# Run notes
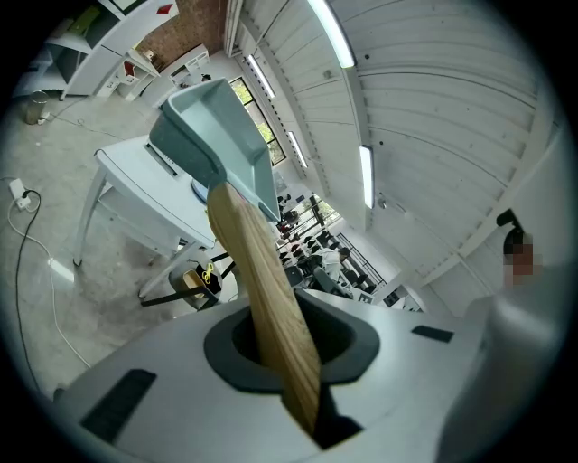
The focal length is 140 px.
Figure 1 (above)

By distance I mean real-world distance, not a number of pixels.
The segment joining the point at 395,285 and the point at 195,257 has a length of 3.87 metres.
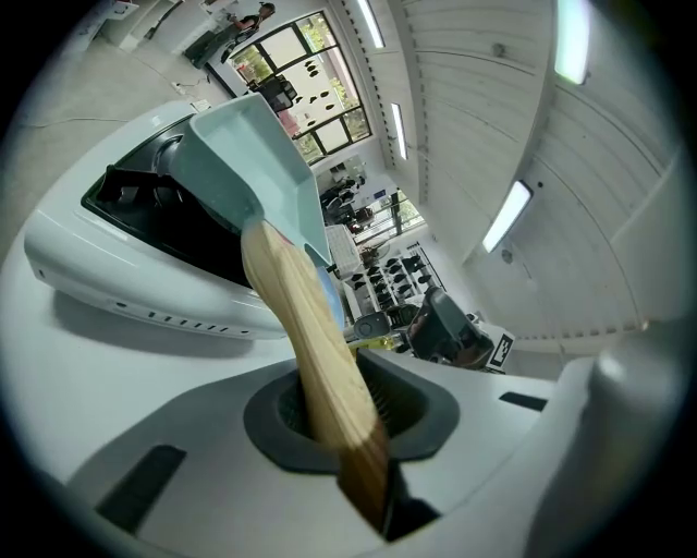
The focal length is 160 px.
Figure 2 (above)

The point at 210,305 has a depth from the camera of 0.11 metres.
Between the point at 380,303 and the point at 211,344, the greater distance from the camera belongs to the point at 380,303.
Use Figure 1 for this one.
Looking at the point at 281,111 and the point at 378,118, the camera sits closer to the point at 378,118.
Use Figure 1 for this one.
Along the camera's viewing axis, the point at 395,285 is 2.66 metres out.
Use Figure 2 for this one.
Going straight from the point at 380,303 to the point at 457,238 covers 2.43 metres.
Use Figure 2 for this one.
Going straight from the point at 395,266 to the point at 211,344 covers 3.43 metres.
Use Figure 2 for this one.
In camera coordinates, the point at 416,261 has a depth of 3.27 metres.
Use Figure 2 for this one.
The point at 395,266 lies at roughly 3.37 metres from the camera.
